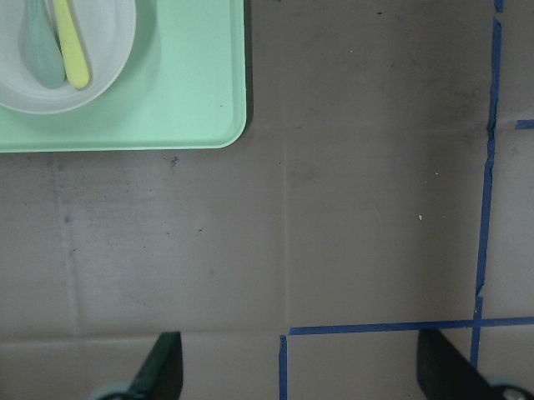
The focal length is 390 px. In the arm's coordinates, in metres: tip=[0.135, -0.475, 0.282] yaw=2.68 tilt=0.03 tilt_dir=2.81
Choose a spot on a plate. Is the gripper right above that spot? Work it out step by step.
Plate: pixel (104, 21)
Going straight down, the gripper lands at: (273, 224)
Gap right in the picture: about -0.170 m
Gap up in the picture: about 0.219 m
Picture right, in the arm's axes = (cos(yaw), sin(yaw)) = (cos(2.68), sin(2.68)) = (-0.895, 0.445)
Picture up, in the arm's axes = (-sin(yaw), cos(yaw)) = (-0.445, -0.895)
Move = gap right * picture right + gap up * picture up = -0.170 * (-0.895, 0.445) + 0.219 * (-0.445, -0.895) = (0.055, -0.272) m
Target = tip + move = (0.135, -0.475) + (0.055, -0.272) = (0.190, -0.747) m
Length of the move = sqrt(0.055^2 + (-0.272)^2) = 0.278 m
Lined up (within 0.02 m)? 0.278 >= 0.02, so no
